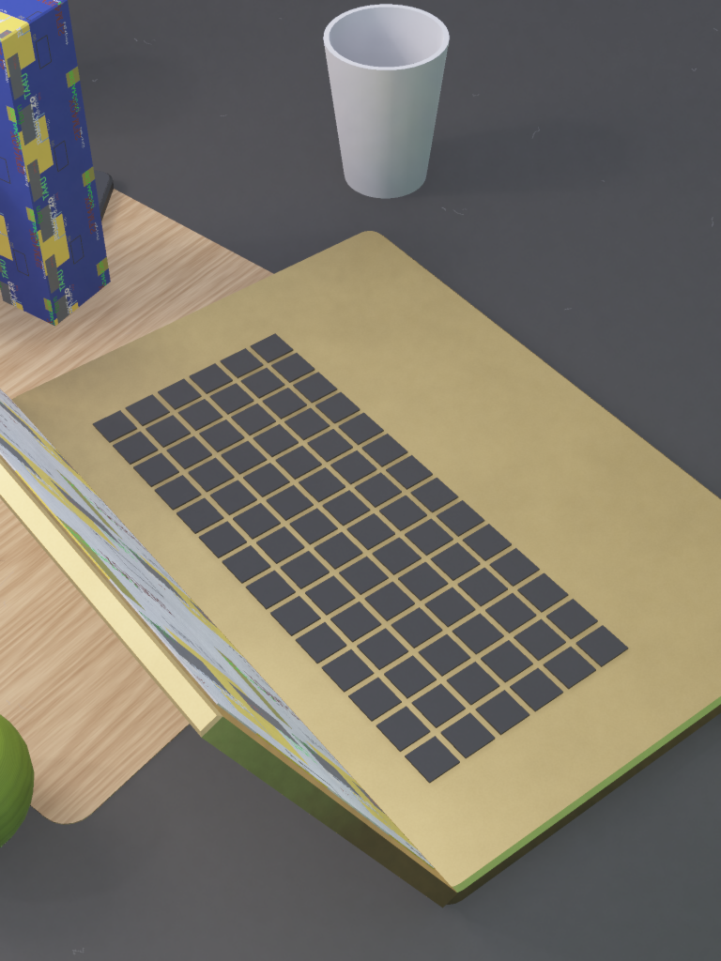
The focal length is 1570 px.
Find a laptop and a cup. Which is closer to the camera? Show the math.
Laptop: pixel (382, 557), depth ≈ 71.6 cm
Cup: pixel (386, 98), depth ≈ 87.1 cm
Depths: 71.6 < 87.1
Closer: laptop
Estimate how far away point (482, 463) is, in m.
0.759
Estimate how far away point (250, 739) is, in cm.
43.8
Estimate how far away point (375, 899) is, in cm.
61.2
